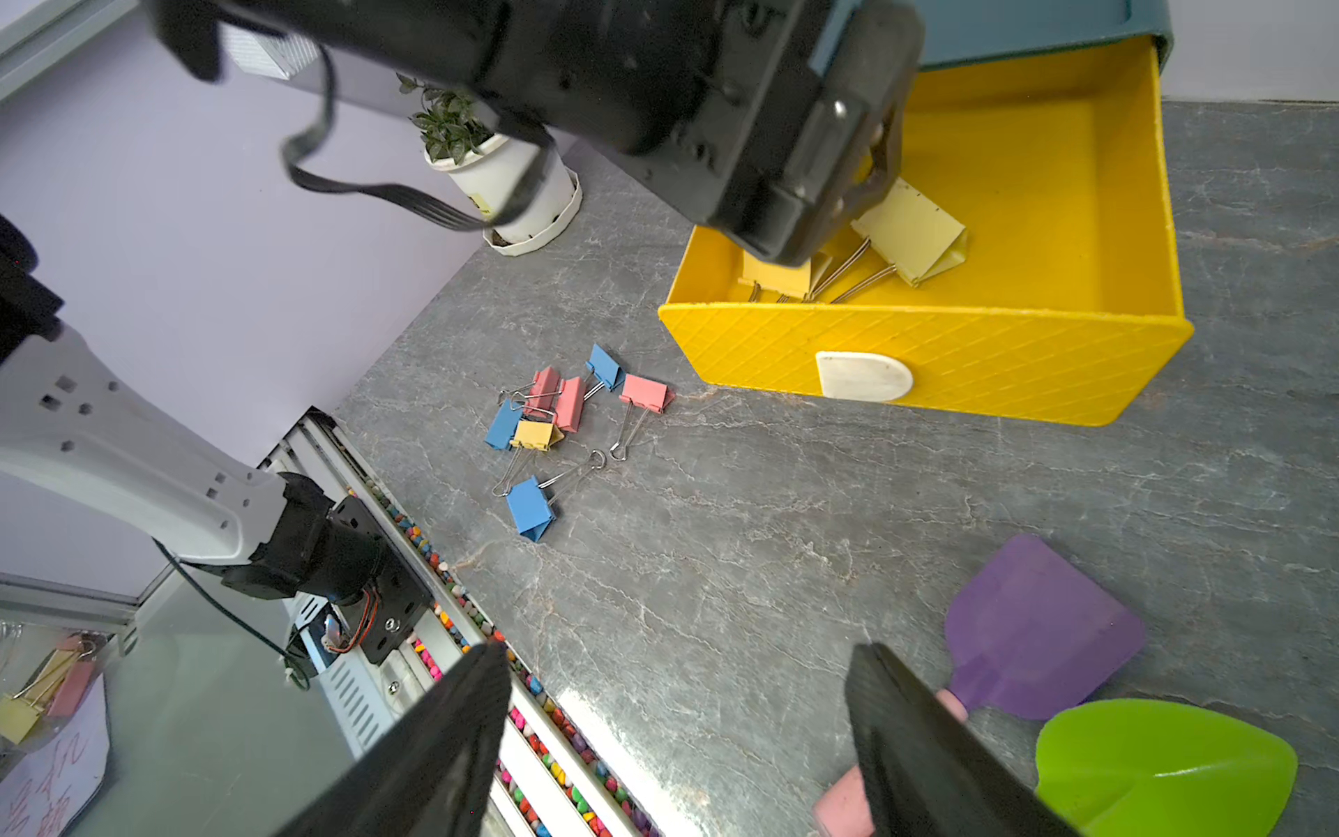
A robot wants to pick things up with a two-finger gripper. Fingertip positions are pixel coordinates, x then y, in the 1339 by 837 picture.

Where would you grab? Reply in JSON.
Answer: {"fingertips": [[512, 527], [558, 490]]}

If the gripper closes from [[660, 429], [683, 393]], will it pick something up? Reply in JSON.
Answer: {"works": false, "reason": "slips"}

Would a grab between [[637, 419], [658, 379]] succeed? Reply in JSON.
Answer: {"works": true}

